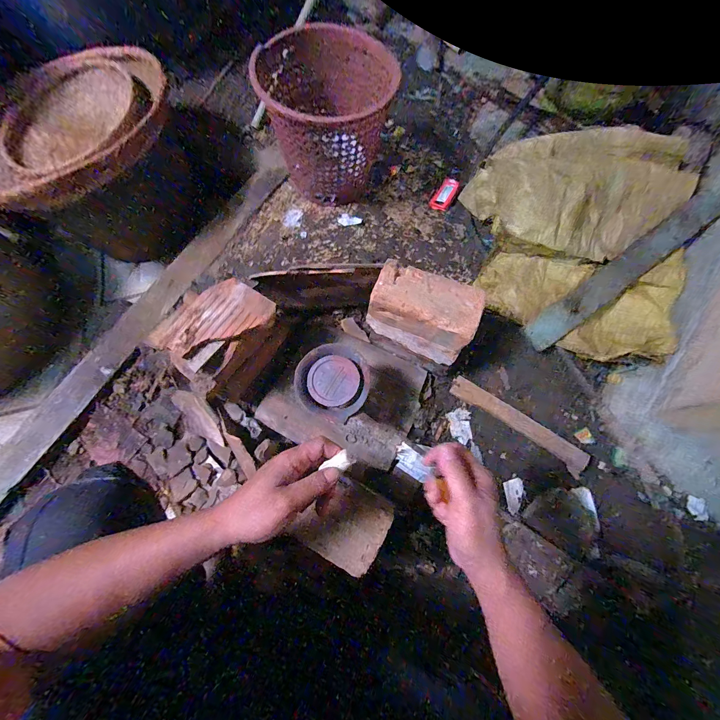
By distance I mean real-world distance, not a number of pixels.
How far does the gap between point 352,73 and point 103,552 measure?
38.20 inches

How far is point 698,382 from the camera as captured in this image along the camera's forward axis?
0.58 metres

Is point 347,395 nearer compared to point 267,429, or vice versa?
point 347,395

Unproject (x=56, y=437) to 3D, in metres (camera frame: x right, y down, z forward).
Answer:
(-0.654, 0.167, 0.674)

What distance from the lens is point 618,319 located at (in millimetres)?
739

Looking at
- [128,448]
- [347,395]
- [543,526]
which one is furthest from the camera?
[128,448]

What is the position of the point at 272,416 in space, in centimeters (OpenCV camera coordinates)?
(-18.7, 12.1, 66.9)

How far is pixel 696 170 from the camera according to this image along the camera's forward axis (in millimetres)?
789

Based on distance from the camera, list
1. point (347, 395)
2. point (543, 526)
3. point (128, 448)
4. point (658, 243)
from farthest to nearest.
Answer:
point (658, 243) → point (128, 448) → point (543, 526) → point (347, 395)

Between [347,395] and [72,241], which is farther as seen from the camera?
[72,241]

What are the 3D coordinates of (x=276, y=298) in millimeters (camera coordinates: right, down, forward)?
(-179, -134, 676)

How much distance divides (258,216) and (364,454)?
0.68 metres

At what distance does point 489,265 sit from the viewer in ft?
2.46

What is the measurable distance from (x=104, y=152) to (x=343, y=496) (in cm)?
84.7

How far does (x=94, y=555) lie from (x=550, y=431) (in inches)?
29.93

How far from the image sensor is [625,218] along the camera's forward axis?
2.533ft

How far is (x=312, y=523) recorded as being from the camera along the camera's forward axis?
45.2 centimetres

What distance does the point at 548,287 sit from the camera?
2.424 feet

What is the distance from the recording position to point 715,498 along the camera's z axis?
0.65m

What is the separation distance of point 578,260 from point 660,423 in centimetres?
39.4

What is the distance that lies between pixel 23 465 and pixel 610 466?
49.15 inches

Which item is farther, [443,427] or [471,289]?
[443,427]

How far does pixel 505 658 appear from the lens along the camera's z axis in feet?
0.95
